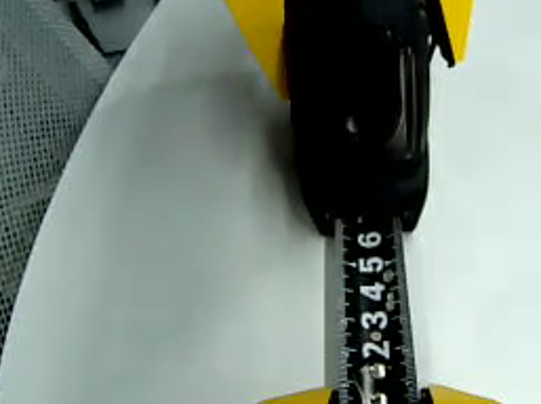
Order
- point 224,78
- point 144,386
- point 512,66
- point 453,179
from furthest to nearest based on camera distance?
point 224,78 > point 512,66 > point 453,179 > point 144,386

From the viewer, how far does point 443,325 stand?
0.14 meters

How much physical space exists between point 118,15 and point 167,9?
3.798 ft

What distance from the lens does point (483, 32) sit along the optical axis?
0.708ft

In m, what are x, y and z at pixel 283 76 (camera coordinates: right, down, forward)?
(0.004, -0.046, 0.162)

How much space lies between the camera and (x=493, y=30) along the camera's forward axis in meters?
0.22

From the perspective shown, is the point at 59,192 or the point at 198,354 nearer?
the point at 198,354

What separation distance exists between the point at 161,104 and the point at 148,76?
3.2 cm

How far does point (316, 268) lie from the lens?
0.522 ft

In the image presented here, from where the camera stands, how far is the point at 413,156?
14.0cm

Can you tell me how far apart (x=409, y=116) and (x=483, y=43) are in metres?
0.12

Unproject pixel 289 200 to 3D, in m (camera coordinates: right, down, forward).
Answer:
(0.008, 0.000, 0.179)

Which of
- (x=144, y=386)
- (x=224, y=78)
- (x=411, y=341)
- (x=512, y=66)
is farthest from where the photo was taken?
(x=224, y=78)

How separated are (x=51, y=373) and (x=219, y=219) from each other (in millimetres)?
97

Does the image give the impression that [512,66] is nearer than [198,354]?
No

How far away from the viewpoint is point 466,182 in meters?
0.17

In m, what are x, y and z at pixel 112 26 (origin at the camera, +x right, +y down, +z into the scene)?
(-0.545, -0.551, 1.327)

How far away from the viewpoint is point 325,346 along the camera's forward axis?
0.464 feet

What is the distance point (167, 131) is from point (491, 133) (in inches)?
6.07

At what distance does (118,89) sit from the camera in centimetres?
25.1

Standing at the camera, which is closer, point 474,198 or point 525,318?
point 525,318

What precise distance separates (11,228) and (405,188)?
207 mm

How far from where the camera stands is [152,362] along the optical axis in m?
0.15
